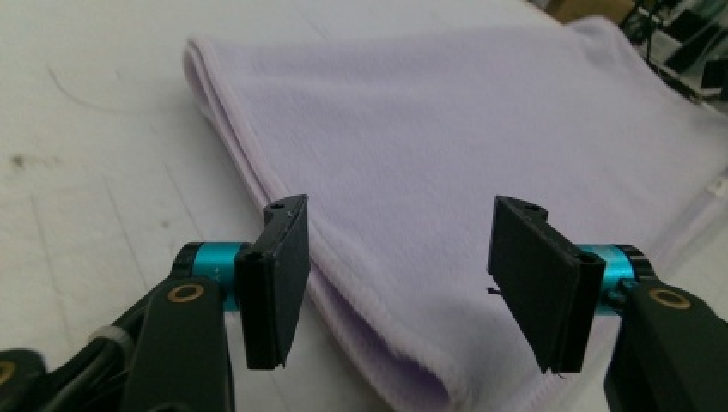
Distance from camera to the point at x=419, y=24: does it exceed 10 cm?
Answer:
Yes.
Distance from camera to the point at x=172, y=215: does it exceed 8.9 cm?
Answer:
Yes.
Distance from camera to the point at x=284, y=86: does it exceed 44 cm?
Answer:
No.
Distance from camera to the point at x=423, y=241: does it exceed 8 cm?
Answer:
Yes.
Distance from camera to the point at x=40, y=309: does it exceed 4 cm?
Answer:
Yes.
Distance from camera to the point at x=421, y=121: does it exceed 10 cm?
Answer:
Yes.
